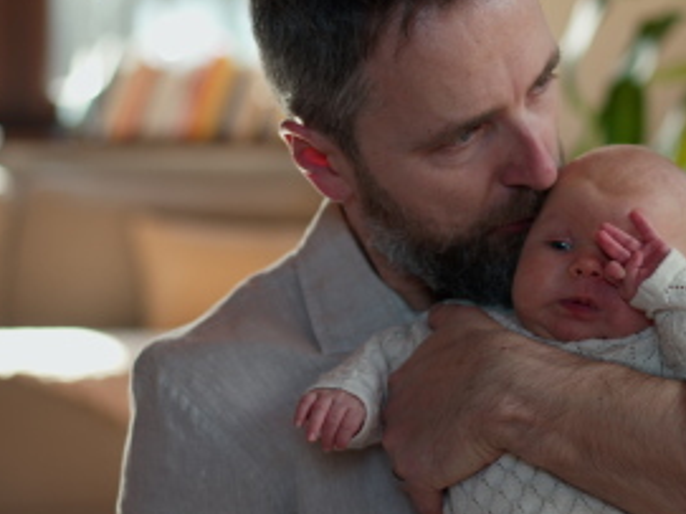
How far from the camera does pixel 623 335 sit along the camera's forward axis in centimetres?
146

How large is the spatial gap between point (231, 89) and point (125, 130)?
1.18 feet

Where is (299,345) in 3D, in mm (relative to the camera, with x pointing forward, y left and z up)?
(1583, 38, -78)

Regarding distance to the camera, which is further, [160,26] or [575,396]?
[160,26]

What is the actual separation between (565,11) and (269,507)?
472 cm

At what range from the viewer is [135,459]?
1.55m

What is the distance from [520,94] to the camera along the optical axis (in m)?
1.45

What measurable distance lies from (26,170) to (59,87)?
28.5 inches

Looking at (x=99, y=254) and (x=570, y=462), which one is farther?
(x=99, y=254)

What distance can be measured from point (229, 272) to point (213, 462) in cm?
311

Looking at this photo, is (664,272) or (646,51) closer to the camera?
(664,272)

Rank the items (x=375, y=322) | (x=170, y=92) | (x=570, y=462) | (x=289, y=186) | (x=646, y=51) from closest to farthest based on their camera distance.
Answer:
1. (x=570, y=462)
2. (x=375, y=322)
3. (x=646, y=51)
4. (x=289, y=186)
5. (x=170, y=92)

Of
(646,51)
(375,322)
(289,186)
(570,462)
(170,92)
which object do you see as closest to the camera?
(570,462)

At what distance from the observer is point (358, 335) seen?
1585mm

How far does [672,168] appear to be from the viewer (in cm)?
151

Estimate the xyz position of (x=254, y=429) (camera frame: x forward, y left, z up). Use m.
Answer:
(1.53, 0.07, -0.15)

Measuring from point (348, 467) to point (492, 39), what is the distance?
1.26 ft

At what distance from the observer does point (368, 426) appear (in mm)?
1421

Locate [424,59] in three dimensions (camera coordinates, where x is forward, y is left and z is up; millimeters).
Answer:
(1442, -66, 160)

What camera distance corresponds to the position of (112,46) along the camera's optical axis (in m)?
6.14

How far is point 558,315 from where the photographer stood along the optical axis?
1.47 m

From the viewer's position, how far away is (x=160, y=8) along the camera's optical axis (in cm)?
604

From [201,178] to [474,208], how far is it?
3.47 m
